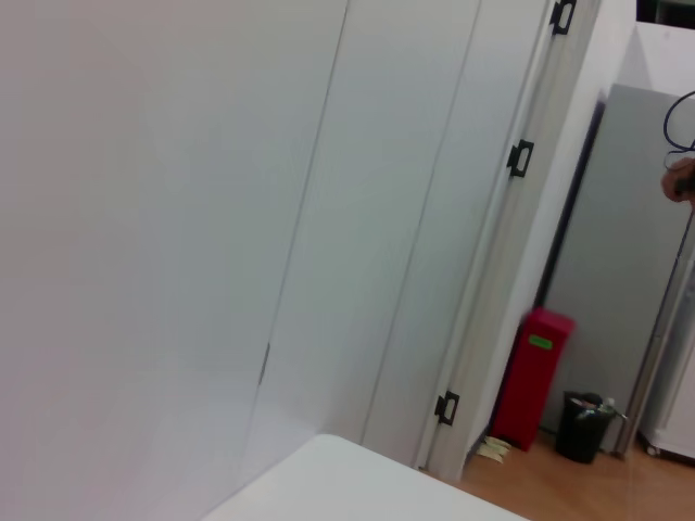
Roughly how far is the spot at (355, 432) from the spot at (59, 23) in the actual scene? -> 82 cm
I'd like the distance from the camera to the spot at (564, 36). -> 239 cm
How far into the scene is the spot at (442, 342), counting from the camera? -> 145 cm
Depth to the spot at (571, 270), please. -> 317 cm
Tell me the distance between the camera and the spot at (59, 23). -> 33 cm
